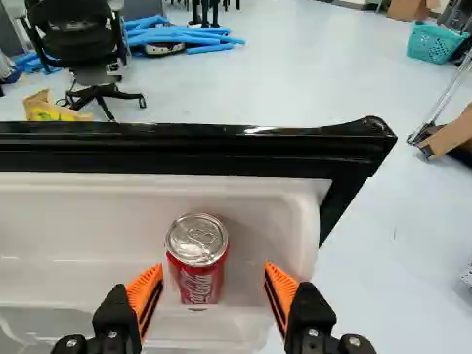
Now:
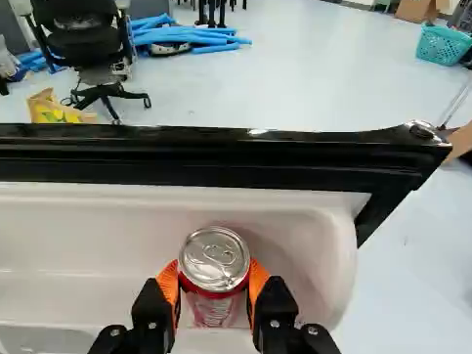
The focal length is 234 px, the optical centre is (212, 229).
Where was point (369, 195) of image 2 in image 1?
[331, 181]
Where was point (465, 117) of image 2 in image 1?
[453, 114]
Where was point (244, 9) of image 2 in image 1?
[238, 9]
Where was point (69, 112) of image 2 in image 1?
[65, 113]
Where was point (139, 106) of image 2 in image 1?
[134, 106]
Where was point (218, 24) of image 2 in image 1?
[211, 25]
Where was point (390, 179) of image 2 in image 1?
[346, 167]
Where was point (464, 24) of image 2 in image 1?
[454, 23]
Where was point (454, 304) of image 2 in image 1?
[442, 294]
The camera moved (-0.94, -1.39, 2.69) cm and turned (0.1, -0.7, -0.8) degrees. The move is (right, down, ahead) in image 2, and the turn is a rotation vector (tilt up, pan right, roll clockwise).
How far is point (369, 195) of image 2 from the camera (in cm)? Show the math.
Same point in image 1: (331, 181)
Lens distortion: small
With the camera's turn undone = (331, 181) rotated by (-0.1, 0.7, 0.8) degrees = (335, 183)
Disparity in x = 335 - 369 = -34 px
Pixels from centre = 335 - 212 = 123 px
Depth = (focal length * move right - pixels from centre * move ahead) / disparity = (234 * (-0.94) - 123 * 2.69) / (-34) = (-219.96 - 330.87) / (-34) = -550.83 / (-34) = 16.2 cm
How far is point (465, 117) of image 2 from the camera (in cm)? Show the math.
Same point in image 1: (453, 114)
Lens distortion: too large to triangulate
Depth by eye ≈ 191.9 cm
